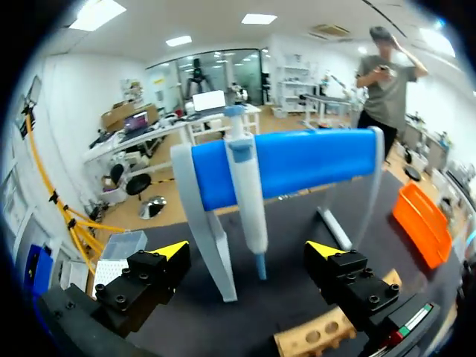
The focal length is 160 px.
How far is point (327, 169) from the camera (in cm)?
17.9
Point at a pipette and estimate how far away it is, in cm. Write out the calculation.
Pixel: (245, 187)
Opposite edges: (236, 194), (261, 190)
Size in pixels = sqrt((261 - 236)^2 + (194 - 190)^2) = 25 px
Real size ≈ 2.2 cm
Distance = focal length * real size / size in pixels = 160 * 2.2 / 25 = 14.1 cm
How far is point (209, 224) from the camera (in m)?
0.170
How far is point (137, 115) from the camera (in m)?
1.402
